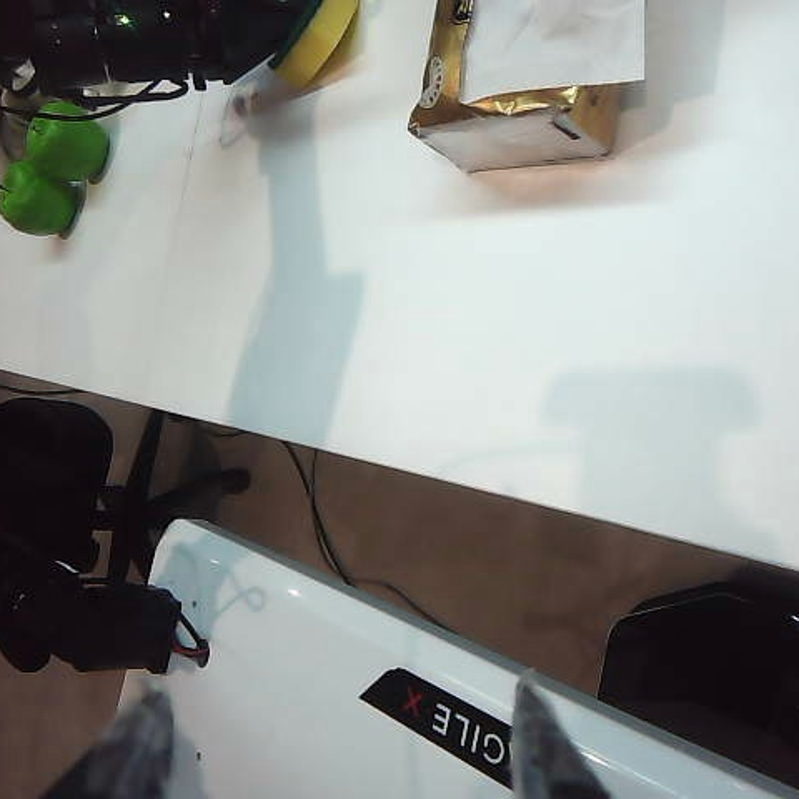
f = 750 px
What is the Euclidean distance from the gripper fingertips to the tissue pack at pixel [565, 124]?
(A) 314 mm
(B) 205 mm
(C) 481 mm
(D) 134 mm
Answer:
A
